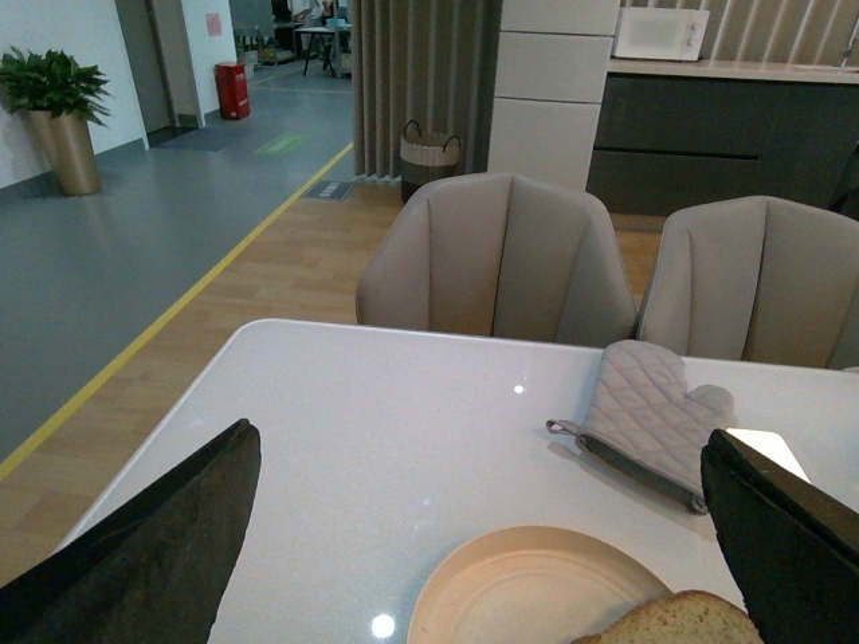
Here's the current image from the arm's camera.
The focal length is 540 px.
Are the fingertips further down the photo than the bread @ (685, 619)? no
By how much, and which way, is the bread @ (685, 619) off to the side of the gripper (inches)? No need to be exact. right: 7 in
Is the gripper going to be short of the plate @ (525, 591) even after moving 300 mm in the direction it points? no
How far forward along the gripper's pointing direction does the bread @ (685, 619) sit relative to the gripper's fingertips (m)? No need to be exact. 0.15 m
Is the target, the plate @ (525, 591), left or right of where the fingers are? right
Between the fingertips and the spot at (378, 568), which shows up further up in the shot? the fingertips
